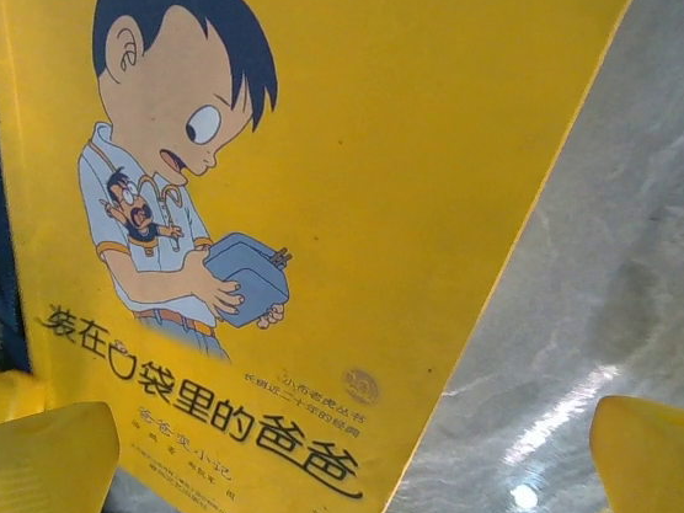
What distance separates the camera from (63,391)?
18.7cm

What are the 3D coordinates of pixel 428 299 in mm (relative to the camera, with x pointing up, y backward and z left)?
(-9, -98, -18)

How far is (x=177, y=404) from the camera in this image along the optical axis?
0.154 m

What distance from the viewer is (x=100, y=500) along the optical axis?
0.091 meters

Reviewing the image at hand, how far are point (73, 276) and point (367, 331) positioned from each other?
10.0 centimetres

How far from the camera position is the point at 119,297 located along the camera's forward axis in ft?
0.475

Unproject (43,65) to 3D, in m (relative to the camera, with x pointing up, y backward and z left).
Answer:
(0.048, -0.119, 0.075)

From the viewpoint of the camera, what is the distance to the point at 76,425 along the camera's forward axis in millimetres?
84

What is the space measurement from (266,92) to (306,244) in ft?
0.107

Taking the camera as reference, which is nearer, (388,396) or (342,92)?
(342,92)

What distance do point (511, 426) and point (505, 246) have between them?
0.057 metres

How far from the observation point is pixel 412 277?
97 millimetres

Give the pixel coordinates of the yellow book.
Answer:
[447, 131]

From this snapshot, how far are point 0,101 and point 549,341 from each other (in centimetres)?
15.6

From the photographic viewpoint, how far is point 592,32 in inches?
2.72

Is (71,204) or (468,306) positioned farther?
(71,204)

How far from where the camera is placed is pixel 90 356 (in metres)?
0.167

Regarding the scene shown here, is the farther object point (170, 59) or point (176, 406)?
point (176, 406)
